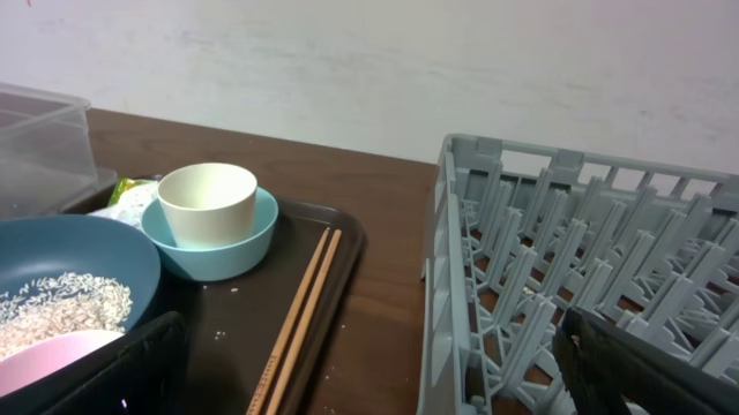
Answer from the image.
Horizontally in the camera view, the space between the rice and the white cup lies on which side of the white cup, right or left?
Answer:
left
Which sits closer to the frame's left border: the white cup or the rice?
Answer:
the rice
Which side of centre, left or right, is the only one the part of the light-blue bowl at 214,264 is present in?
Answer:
left
